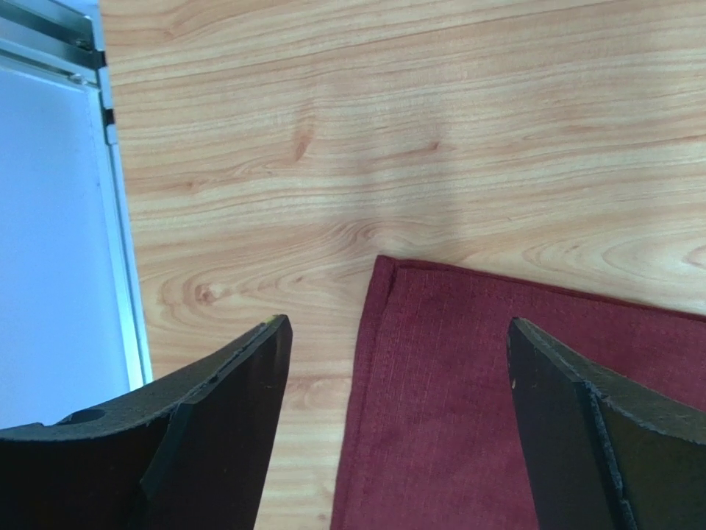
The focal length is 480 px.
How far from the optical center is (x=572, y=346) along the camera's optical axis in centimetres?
19.2

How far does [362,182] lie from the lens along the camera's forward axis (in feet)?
0.693

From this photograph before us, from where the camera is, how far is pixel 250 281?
0.233 metres

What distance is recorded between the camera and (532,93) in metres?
0.186

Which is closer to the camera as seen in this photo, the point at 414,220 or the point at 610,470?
the point at 610,470

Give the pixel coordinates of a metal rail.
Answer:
[120, 221]

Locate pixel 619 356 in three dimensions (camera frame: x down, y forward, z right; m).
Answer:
(0.038, 0.187, 0.110)

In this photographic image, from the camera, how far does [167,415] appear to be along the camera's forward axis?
0.257 feet

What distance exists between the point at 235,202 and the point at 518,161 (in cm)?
12.9

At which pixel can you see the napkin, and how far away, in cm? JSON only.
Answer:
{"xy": [476, 387], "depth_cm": 20.6}

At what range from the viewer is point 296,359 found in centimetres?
23.0

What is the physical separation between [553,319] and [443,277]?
1.94 inches

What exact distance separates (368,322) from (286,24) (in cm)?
13.7

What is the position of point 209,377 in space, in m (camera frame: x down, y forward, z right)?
(0.022, 0.098, -0.028)

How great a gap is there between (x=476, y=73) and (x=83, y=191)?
0.741 feet

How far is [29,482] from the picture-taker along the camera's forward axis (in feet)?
0.171

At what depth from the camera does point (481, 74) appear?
191 millimetres

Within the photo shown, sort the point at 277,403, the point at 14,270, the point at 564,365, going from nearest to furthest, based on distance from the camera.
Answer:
the point at 564,365, the point at 277,403, the point at 14,270

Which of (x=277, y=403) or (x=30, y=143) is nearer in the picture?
(x=277, y=403)
